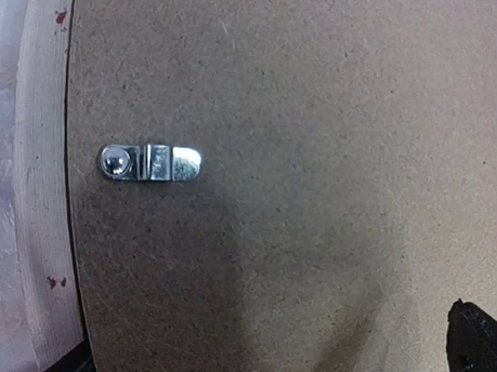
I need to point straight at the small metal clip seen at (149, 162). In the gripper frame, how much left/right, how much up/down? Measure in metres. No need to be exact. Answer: 0.04m left, 0.04m up
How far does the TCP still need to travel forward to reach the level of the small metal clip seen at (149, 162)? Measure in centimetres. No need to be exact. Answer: 3cm
